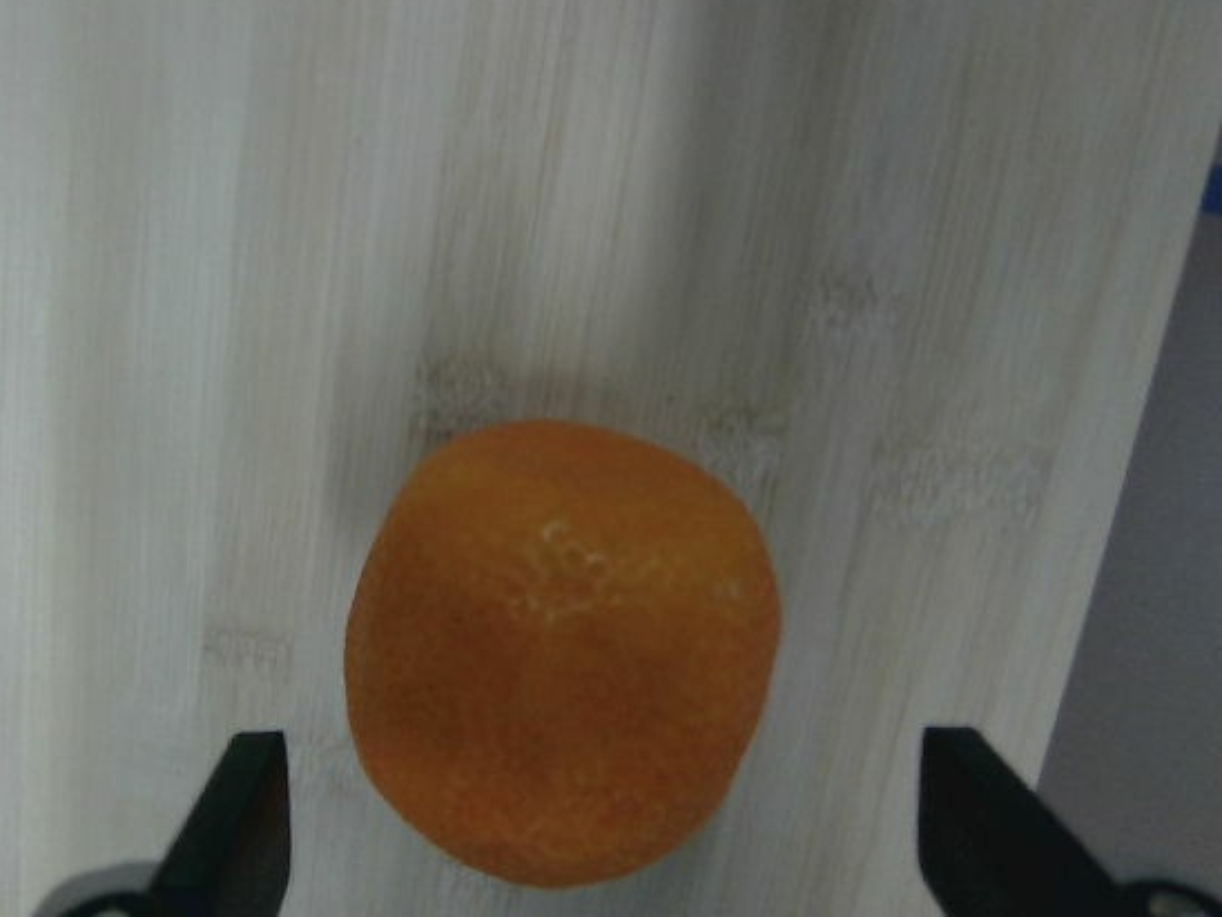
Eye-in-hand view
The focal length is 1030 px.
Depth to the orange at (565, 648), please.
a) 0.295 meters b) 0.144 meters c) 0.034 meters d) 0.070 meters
b)
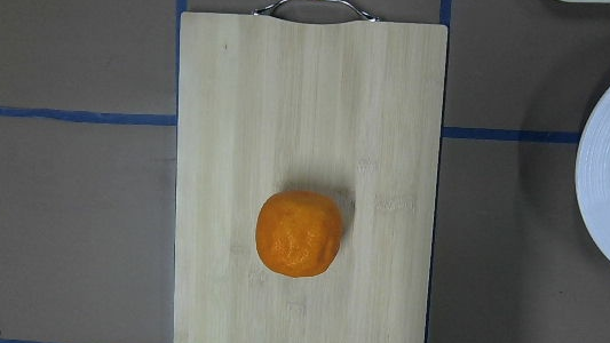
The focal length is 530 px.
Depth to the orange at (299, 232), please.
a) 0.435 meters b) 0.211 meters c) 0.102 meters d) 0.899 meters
a)
